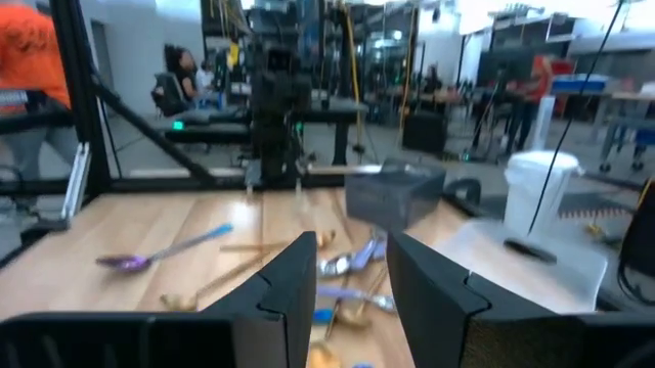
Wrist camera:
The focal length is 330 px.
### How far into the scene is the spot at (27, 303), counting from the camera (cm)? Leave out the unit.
36

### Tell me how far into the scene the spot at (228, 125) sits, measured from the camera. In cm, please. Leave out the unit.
119

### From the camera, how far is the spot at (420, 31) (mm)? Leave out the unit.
4924

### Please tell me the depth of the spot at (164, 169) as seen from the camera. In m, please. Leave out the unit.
0.81

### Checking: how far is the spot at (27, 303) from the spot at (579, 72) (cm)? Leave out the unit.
550

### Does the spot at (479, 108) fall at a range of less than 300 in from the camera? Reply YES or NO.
YES

